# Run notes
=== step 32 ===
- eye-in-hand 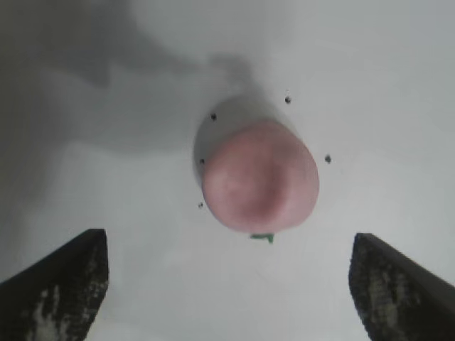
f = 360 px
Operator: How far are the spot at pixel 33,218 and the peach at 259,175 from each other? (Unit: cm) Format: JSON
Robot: {"result_cm": 14.0}
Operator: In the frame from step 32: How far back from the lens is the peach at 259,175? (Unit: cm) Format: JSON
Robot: {"result_cm": 18.3}
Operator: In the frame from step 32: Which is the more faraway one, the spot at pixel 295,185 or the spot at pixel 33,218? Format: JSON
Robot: {"result": "spot at pixel 33,218"}
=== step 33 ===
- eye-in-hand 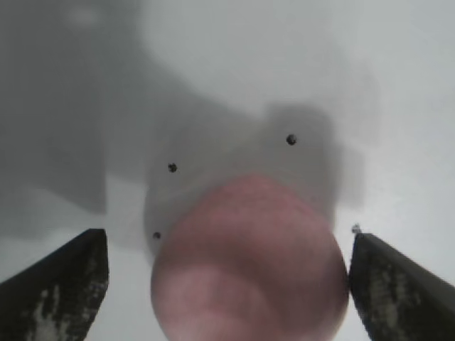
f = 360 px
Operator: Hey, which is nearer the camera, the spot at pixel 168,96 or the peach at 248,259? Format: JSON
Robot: {"result": "peach at 248,259"}
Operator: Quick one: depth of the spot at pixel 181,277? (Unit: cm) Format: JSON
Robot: {"result_cm": 10.7}
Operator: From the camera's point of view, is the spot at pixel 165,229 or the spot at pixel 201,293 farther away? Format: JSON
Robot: {"result": "spot at pixel 165,229"}
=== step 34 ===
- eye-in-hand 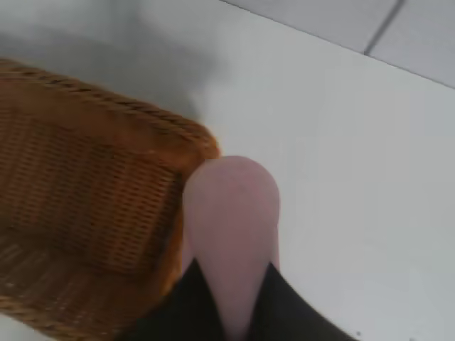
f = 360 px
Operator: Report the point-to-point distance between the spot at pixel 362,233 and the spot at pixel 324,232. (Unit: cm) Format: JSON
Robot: {"result_cm": 3.2}
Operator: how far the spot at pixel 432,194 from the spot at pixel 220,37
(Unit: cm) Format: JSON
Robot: {"result_cm": 23.7}
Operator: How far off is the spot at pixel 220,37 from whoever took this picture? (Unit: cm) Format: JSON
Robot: {"result_cm": 33.7}
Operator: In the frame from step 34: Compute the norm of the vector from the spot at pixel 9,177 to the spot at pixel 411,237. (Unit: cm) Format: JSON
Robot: {"result_cm": 35.4}
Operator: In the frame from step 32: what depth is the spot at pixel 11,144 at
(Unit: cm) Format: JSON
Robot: {"result_cm": 21.6}
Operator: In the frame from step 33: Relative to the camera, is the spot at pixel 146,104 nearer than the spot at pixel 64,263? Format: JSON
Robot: {"result": false}
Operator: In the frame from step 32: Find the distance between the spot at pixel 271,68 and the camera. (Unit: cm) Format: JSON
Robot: {"result_cm": 20.5}
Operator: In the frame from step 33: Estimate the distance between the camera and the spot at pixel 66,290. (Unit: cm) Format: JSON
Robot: {"result_cm": 9.1}
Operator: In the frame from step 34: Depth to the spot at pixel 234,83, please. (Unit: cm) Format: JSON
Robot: {"result_cm": 33.2}
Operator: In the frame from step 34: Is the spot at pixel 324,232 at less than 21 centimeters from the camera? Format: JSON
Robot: {"result": false}
